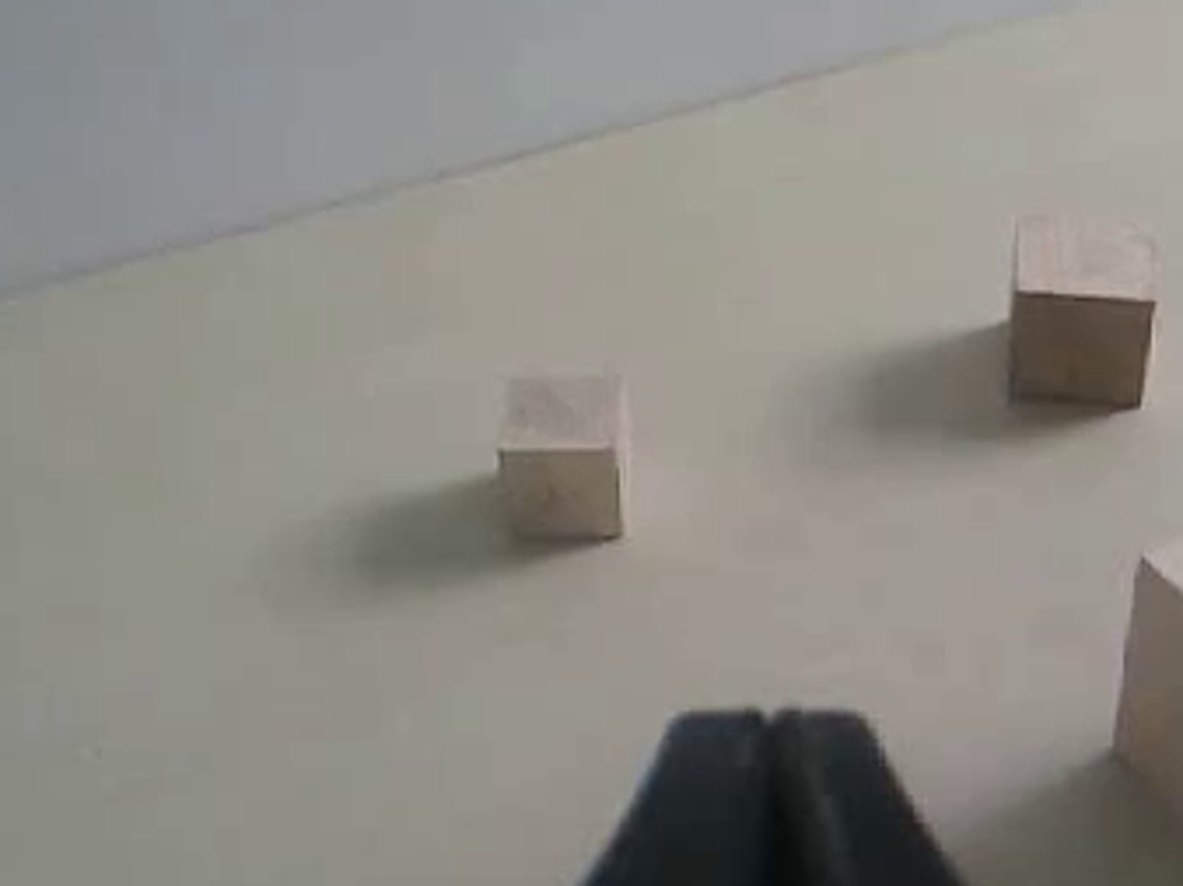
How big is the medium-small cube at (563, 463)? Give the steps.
Real span ≈ 5.3 cm
Edge pixels: (563, 379), (563, 537)
Span in the image = 537 − 379 = 158 px
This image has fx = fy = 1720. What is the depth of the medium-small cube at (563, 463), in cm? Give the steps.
Depth = focal length × real span / span in the image = 1720 × 5.3 / 158 = 57.7 cm
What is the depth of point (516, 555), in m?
0.576
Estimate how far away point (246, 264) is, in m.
0.716
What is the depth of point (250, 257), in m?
0.718
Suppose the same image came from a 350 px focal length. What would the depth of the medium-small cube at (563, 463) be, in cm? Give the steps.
Depth = focal length × real span / span in the image = 350 × 5.3 / 158 = 11.7 cm
